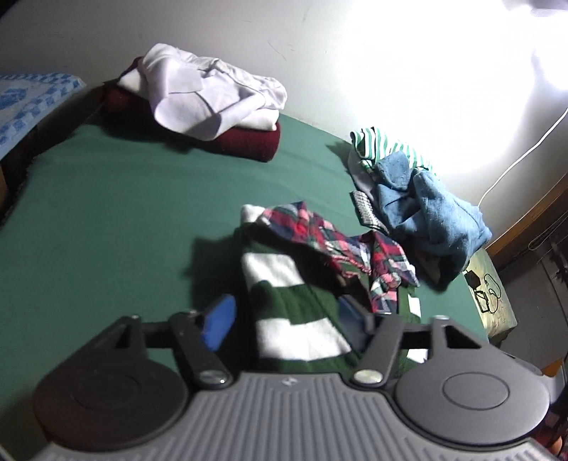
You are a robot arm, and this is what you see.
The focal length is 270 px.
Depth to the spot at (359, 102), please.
Looks like 22.1 inches.
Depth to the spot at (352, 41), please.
Looks like 17.4 inches.
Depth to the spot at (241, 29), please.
Looks like 15.7 inches.
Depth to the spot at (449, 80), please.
Looks like 20.2 inches.
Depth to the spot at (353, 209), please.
Looks like 17.5 inches.
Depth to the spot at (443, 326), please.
Looks like 3.3 inches.
